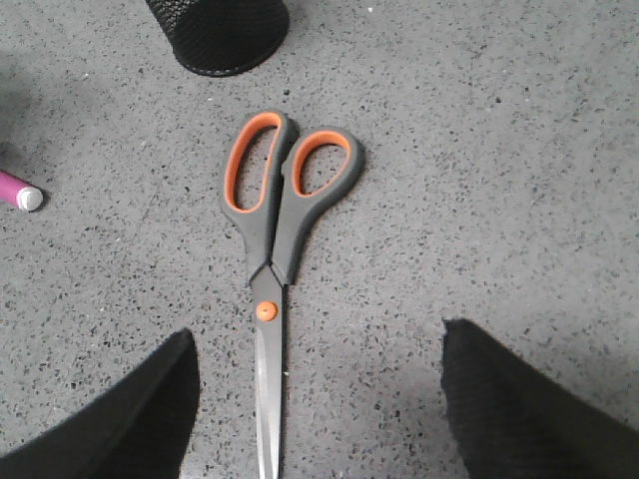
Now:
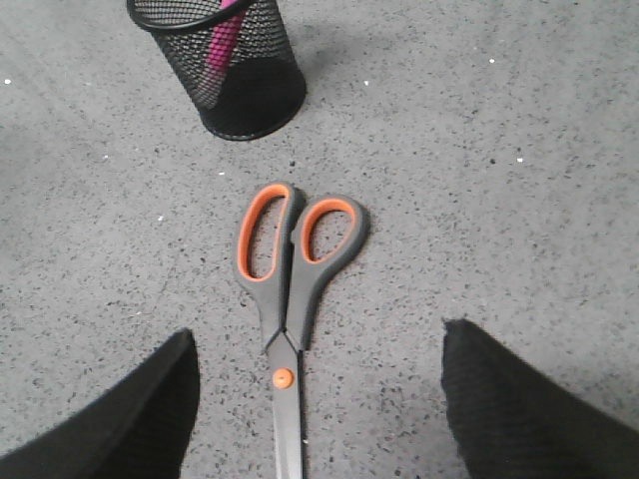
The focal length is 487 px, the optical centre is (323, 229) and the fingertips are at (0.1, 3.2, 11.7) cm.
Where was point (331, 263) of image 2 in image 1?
[323, 199]
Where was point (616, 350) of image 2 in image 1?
[607, 298]
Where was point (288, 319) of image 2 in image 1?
[275, 253]
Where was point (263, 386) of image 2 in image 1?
[245, 318]
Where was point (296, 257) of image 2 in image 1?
[285, 191]
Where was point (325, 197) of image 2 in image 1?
[320, 129]
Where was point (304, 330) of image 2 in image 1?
[290, 265]
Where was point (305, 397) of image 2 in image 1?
[288, 331]
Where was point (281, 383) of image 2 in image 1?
[264, 316]
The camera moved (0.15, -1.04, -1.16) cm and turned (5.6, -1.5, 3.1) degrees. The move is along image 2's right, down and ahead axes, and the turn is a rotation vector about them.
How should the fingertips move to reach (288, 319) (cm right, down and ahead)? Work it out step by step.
Match in image 1: (275, 253)
Lens distortion: small
Without the rotation = (275, 253) rotated by (-5.6, 1.5, -3.1) degrees = (290, 303)
Parallax in y = 303 - 319 = -16 px
Pixels from centre = 303 - 229 = 74 px
Depth = (focal length * move down - pixels from centre * move ahead) / parallax = (487 * (-1.04) - 74 * (-1.16)) / (-16) = (-506.48 - (-85.84)) / (-16) = -420.64 / (-16) = 26.3 cm
Right of the camera = (x - centre x) * depth / focal length = (288 - 323) * 26.3 / 487 = -1.9 cm
Down from the camera = (y - centre y) * depth / focal length = (319 - 229) * 26.3 / 487 = 4.9 cm
From the fingertips = (right, down, depth) - fingertips = (-1.9, 4.9, 26.3) - (0.1, 3.2, 11.7) = (-2.0, 1.7, 14.6) cm
If I closed now, would that point be between the fingertips? no
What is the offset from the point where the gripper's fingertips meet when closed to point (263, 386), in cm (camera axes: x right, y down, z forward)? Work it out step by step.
Match in image 1: (245, 318)
Lens distortion: small
Without the rotation = (245, 318) rotated by (-5.6, 1.5, -3.1) degrees = (263, 372)
Parallax in y = 372 - 386 = -14 px
Pixels from centre = 372 - 229 = 143 px
Depth = (focal length * move down - pixels from centre * move ahead) / parallax = (487 * (-1.04) - 143 * (-1.16)) / (-14) = (-506.48 - (-165.88)) / (-14) = -340.6 / (-14) = 24.3 cm
Right of the camera = (x - centre x) * depth / focal length = (263 - 323) * 24.3 / 487 = -3.0 cm
Down from the camera = (y - centre y) * depth / focal length = (386 - 229) * 24.3 / 487 = 7.8 cm
From the fingertips = (right, down, depth) - fingertips = (-3.0, 7.8, 24.3) - (0.1, 3.2, 11.7) = (-3.1, 4.6, 12.6) cm
If I closed now, would that point be between the fingertips? no
